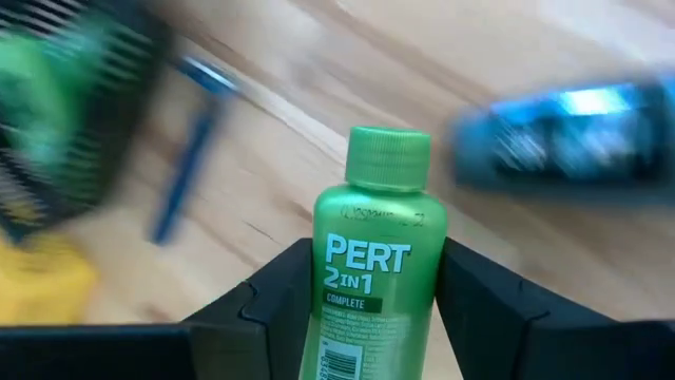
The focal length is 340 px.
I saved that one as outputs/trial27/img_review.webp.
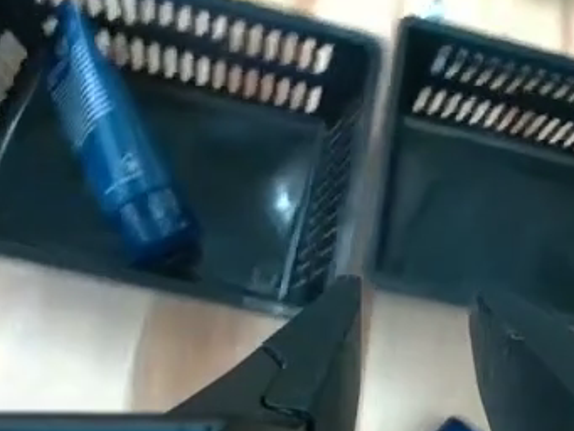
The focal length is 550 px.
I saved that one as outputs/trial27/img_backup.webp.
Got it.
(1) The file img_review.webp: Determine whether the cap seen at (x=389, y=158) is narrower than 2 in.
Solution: yes
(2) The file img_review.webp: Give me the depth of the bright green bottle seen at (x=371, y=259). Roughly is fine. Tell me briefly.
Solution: It's roughly 3 in from the lens.
